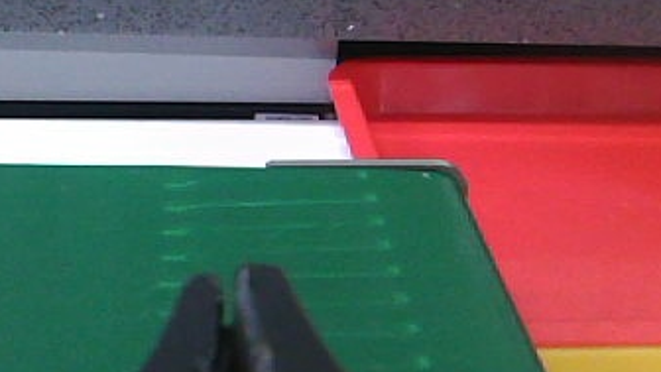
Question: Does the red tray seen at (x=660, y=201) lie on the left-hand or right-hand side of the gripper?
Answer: right

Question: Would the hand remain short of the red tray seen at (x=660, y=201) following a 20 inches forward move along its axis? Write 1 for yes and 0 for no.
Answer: 0

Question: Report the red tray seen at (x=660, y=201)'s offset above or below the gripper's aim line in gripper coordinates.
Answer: down by 6.2 inches

